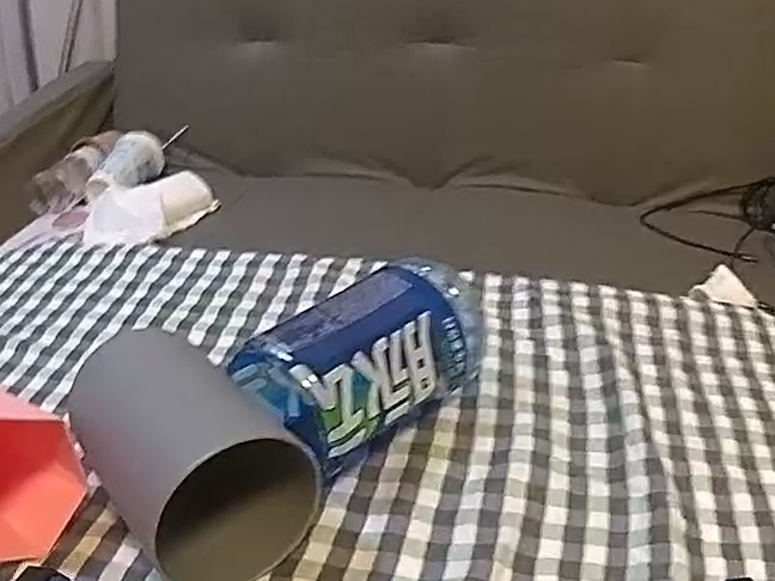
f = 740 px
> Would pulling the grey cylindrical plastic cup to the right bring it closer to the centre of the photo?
yes
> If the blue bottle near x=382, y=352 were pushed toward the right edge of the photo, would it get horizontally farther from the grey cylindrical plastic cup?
yes
